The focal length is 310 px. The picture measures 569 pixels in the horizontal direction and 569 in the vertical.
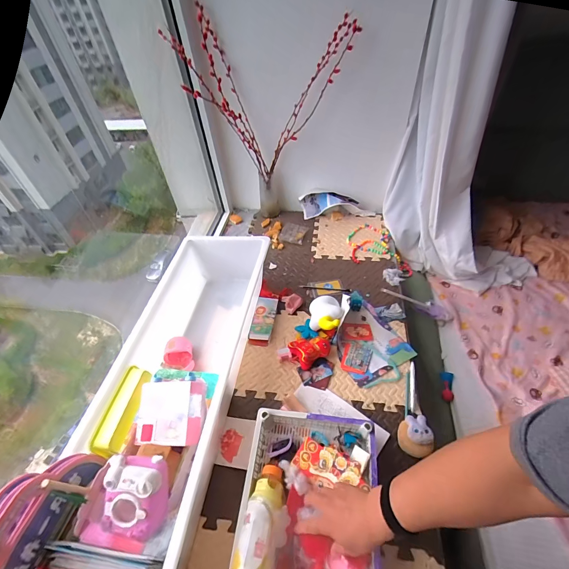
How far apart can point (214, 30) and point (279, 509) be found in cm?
128.7

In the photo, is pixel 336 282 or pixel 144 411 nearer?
pixel 144 411

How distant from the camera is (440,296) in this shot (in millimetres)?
1237

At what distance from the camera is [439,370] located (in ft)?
3.405

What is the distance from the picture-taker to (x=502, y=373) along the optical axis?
98.7 cm

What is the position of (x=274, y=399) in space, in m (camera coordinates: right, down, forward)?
(-0.028, 0.309, 0.821)

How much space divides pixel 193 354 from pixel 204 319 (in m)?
0.144

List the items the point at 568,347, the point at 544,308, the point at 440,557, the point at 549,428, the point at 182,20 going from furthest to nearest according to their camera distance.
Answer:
the point at 544,308 → the point at 568,347 → the point at 182,20 → the point at 440,557 → the point at 549,428

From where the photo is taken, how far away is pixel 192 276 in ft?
3.693

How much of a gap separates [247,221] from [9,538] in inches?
46.60

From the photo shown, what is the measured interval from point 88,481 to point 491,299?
1.400m

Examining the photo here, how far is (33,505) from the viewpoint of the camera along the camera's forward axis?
1.720ft

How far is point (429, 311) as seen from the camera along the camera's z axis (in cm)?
111.7

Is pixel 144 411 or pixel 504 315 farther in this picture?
pixel 504 315

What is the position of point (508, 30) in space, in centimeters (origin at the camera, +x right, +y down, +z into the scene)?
(60.3, -68.6, 82.4)

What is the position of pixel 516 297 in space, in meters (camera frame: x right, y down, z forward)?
(0.926, 0.051, 1.211)

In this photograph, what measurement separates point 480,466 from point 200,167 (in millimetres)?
1332

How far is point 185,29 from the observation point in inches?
37.42

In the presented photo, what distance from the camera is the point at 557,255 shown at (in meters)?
1.210

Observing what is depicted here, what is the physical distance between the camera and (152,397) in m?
0.704

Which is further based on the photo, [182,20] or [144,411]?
[182,20]

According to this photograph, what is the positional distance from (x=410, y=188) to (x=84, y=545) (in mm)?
1417

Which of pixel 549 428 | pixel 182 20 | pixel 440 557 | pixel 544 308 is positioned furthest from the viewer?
pixel 544 308
